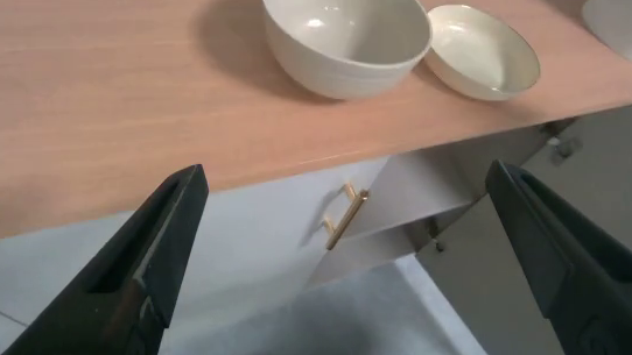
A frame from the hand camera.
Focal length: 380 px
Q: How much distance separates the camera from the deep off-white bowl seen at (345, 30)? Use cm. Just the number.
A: 34.7
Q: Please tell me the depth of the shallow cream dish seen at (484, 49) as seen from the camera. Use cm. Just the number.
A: 40.7
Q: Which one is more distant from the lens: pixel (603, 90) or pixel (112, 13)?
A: pixel (603, 90)
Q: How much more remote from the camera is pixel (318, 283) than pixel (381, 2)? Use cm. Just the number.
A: 58.2
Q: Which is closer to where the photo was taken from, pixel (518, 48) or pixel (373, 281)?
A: pixel (518, 48)
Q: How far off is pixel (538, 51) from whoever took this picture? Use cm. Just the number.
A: 42.5
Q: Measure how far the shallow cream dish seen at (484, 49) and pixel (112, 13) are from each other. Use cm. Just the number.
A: 35.2
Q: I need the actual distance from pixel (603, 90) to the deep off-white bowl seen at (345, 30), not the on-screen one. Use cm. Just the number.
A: 30.0
